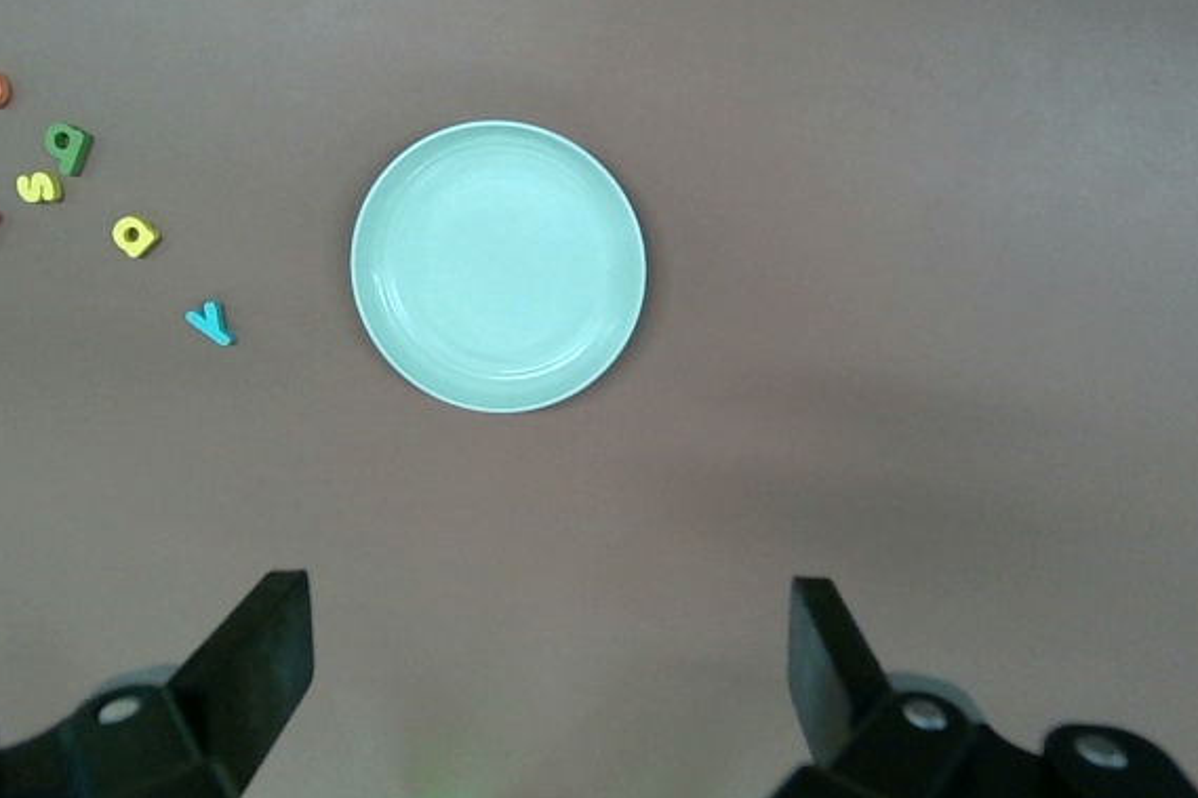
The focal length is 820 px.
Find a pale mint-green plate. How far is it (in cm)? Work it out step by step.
Location: (495, 257)
Endpoints: (352, 267), (645, 267)
Size in pixels = 645 - 352 = 293 px
Real size ≈ 19.8 cm
Depth = focal length × real size / size in pixels = 820 × 19.8 / 293 = 55.4 cm
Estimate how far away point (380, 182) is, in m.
0.536
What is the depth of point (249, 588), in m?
0.621
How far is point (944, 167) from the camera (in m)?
0.562
